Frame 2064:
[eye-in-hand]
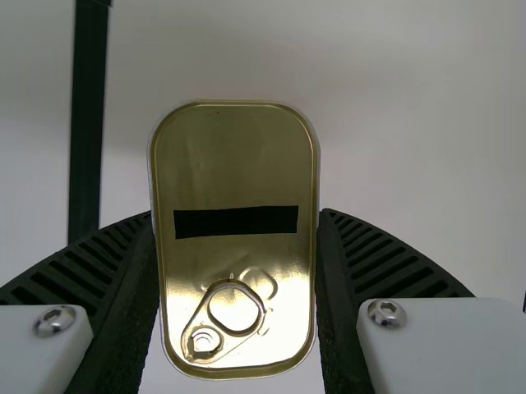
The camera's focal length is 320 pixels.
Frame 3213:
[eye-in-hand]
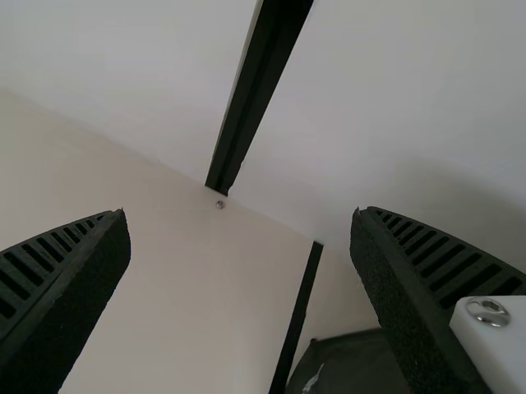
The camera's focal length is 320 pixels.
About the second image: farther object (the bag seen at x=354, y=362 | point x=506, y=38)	bag seen at x=354, y=362
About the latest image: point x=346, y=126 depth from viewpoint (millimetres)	342
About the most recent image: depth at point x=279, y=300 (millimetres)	454
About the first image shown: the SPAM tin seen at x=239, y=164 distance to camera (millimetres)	105
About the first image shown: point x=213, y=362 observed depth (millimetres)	110
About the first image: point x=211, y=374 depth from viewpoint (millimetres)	110
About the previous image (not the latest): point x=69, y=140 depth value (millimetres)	186
